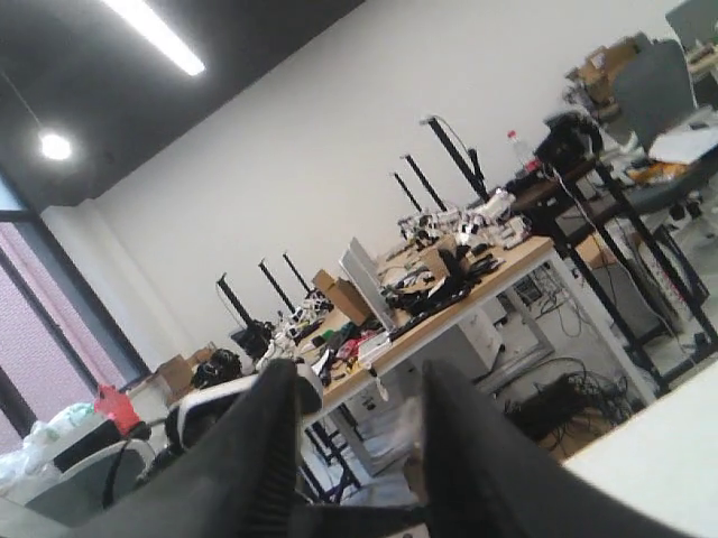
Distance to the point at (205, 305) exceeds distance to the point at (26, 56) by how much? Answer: 0.87 m
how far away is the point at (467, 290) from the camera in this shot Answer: 1.77 m
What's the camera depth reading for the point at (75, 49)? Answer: 4.32 m
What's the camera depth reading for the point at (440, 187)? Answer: 4.69 m
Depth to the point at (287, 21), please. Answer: 4.79 m
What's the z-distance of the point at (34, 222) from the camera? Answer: 4.74 m
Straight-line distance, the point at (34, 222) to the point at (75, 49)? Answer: 1.50 m
